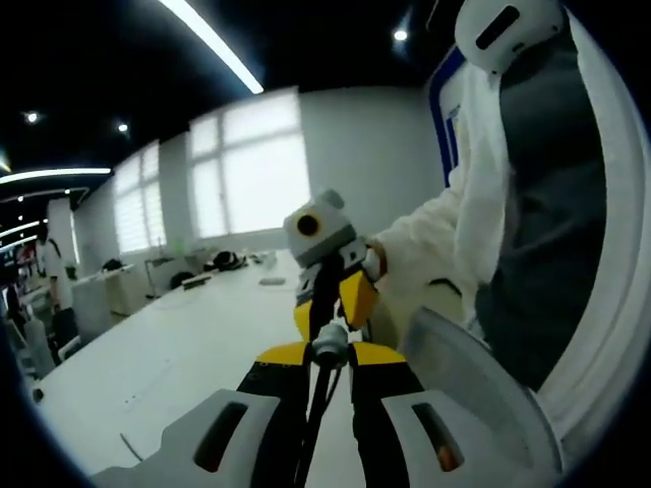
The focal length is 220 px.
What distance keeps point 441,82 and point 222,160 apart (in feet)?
9.14

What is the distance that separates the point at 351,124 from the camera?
88.23 inches

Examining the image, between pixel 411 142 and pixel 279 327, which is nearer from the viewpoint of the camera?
pixel 279 327

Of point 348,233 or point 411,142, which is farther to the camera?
point 411,142

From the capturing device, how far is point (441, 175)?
7.485 ft

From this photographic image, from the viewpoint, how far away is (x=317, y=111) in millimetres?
2224

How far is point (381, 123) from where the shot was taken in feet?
7.26

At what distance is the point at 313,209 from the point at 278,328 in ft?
1.89

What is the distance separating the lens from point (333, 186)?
2.41m

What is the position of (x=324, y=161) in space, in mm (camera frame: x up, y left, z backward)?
(976, 39, -2351)

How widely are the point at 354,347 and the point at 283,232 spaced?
2.53m

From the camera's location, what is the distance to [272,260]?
1616 millimetres

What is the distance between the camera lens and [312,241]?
0.791 feet

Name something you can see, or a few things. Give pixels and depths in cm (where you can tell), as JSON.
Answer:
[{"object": "gland", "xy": [332, 344], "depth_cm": 11.2}, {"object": "black cable", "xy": [316, 407]}]

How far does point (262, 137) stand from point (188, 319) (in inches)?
89.94

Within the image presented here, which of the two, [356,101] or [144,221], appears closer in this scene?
[356,101]

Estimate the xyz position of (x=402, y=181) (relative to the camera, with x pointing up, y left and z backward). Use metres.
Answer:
(0.753, -0.867, -2.341)

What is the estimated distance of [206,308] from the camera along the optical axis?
88.3 centimetres
